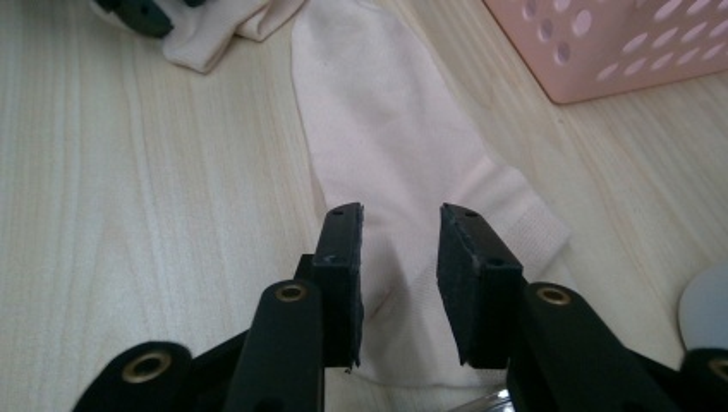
What distance separates pixel [447, 287] from the camera? I need it in inches.

3.5 inches

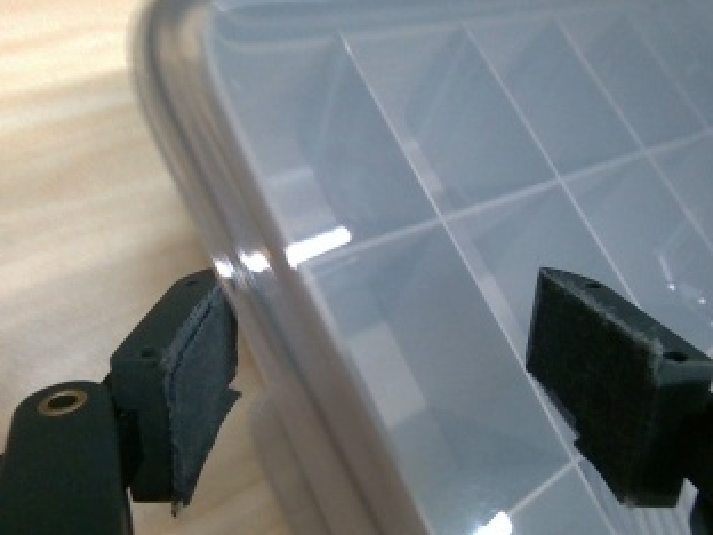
What distance separates pixel [574, 163] from the camera? I need it in inches.

8.1 inches

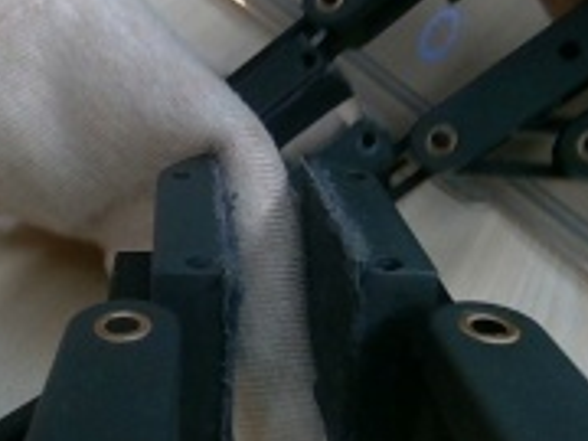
What distance separates pixel [455, 204] from the camera? I need it in inches.

7.7 inches

